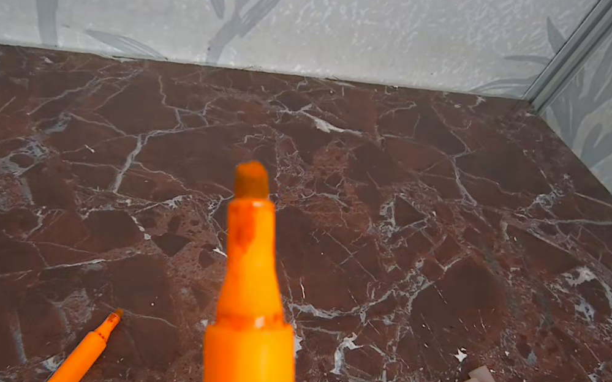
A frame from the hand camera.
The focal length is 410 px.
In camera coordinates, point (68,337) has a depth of 10.3 in.
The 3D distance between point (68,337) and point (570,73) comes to 34.1 in.
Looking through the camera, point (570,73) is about 31.8 in away.
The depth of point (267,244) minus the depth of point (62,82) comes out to -14.2 in.
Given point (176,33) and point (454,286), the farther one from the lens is point (176,33).
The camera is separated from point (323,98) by 23.0 in.
